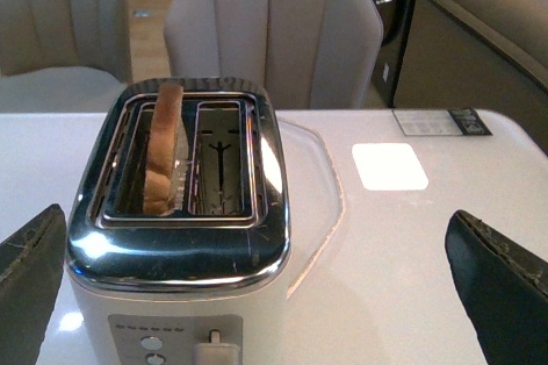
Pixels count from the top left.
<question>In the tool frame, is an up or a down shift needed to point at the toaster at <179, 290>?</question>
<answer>The gripper should go down.</answer>
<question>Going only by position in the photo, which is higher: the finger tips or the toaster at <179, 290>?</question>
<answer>The finger tips are higher in the photo.</answer>
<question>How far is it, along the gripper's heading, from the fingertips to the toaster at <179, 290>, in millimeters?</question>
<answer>108 mm forward.</answer>
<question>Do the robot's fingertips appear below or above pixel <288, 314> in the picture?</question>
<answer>The robot's fingertips appear above pixel <288, 314> in the picture.</answer>
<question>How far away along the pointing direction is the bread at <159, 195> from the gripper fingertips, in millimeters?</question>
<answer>The bread at <159, 195> is 179 mm ahead.</answer>
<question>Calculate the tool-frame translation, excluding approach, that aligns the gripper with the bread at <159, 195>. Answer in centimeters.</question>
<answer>It's 4.9 cm to the left and 13.9 cm down.</answer>
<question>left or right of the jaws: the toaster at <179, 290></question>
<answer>Confirmed: left.</answer>
